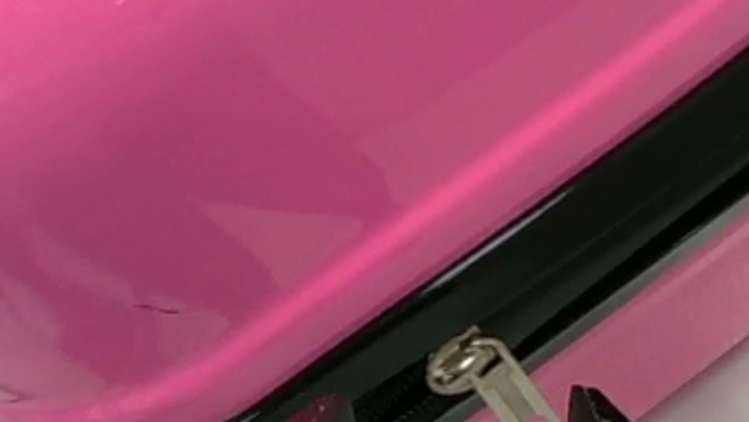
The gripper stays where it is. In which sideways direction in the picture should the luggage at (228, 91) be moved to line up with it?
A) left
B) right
B
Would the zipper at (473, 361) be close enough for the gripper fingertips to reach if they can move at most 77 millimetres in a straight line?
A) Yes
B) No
A
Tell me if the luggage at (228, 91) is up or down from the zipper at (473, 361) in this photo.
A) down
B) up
B
